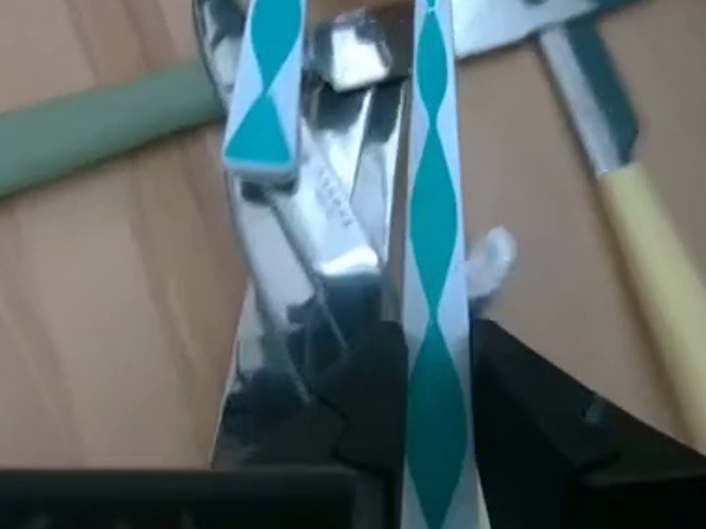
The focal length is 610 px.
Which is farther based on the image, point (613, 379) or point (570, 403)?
point (613, 379)

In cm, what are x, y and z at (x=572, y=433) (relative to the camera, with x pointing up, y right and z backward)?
(-1.8, 2.4, -6.5)

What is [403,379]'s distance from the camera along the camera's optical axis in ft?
0.266

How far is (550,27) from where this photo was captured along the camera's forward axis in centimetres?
14.3

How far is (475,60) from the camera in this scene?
14.3 cm

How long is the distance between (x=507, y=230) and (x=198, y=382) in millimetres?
77

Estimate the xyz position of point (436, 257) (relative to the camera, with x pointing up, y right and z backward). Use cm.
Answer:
(0.1, 1.4, -10.0)

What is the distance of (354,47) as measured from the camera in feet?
0.460

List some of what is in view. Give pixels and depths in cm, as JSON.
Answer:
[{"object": "diamond-patterned handle", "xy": [431, 367], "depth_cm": 9.4}, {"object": "green-handled knife", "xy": [19, 146], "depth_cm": 13.5}, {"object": "teal-and-white diamond handle", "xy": [271, 54], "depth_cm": 12.4}]

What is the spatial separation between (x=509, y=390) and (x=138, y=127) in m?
0.102

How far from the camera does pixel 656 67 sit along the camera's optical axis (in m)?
0.143

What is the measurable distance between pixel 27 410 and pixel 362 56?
108 mm

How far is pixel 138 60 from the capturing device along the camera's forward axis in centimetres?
14.2

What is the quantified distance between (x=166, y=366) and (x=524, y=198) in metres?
0.089

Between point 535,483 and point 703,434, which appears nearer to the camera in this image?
point 535,483

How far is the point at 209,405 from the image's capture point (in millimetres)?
133

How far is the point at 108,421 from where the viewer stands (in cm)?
13.2
